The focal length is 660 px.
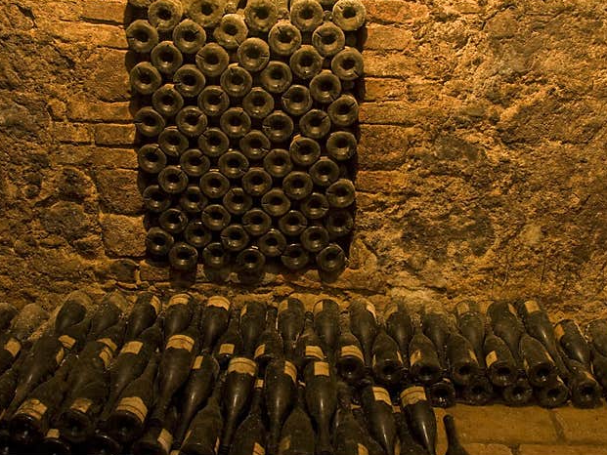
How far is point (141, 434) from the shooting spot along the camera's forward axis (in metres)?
2.53

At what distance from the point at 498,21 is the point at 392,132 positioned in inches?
27.1

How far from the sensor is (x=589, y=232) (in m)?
3.31

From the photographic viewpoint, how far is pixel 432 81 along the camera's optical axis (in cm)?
308

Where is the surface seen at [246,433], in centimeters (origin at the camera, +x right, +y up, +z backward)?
(-21, -78, -256)

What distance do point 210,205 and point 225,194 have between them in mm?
94

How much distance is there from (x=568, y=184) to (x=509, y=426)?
119 cm

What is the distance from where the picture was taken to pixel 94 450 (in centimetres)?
255

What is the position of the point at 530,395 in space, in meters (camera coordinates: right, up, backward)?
(1.02, -0.76, -3.01)

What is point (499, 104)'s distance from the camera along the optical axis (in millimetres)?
3111

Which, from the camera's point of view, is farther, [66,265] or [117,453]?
[66,265]

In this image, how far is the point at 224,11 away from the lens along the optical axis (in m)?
2.90

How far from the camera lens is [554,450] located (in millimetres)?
2773

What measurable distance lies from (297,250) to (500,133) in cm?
114

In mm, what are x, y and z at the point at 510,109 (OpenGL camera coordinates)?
(983, 559, -3119)

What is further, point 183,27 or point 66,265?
point 66,265

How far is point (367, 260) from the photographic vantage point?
11.2 ft

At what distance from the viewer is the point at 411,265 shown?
11.2 feet

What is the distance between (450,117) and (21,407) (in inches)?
87.2

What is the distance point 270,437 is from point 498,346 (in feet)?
3.88

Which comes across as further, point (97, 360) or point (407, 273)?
point (407, 273)
